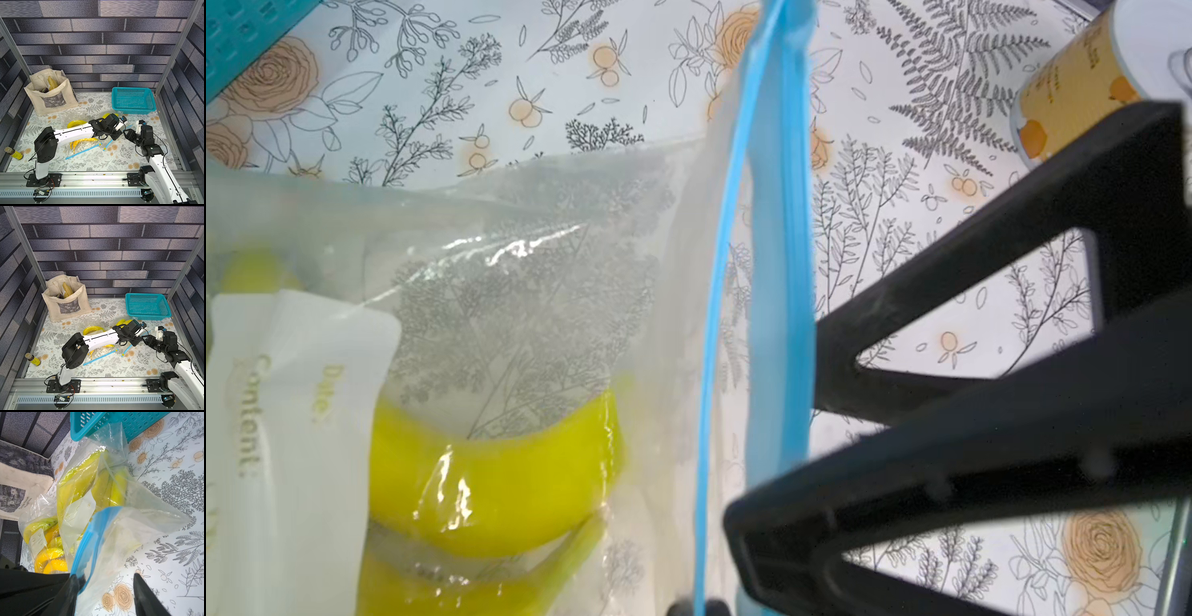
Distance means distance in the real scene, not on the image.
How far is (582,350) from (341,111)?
0.463ft

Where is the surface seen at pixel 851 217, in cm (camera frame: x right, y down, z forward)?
(7.2, -4.0, 25.9)

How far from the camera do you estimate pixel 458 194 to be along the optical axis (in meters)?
0.227

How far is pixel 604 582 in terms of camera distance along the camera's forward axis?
19.7cm

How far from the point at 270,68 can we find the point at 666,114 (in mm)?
169

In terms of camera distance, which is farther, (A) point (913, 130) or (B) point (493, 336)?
(A) point (913, 130)

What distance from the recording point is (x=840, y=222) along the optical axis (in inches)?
10.12

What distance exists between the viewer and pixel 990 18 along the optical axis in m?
0.311

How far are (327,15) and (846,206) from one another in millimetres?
247

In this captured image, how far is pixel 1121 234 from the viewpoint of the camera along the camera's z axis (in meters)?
0.095

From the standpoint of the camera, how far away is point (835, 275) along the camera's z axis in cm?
24.9

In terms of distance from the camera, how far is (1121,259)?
0.316 feet

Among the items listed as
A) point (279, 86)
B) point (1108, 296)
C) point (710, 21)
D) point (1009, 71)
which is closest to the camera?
point (1108, 296)

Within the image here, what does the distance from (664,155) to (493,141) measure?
7.6 cm

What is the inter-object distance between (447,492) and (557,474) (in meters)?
0.034

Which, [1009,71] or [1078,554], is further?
[1009,71]

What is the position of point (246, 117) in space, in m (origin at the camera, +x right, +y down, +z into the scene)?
(-0.186, -0.073, 0.220)

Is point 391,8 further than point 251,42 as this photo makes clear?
Yes

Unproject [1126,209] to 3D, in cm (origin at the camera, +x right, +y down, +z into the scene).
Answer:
(7.2, -1.6, 9.3)

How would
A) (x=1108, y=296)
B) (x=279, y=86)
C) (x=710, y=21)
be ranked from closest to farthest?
(x=1108, y=296) < (x=279, y=86) < (x=710, y=21)

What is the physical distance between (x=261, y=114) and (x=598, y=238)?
0.146 meters

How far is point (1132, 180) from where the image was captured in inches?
3.59

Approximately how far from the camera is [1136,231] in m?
0.094
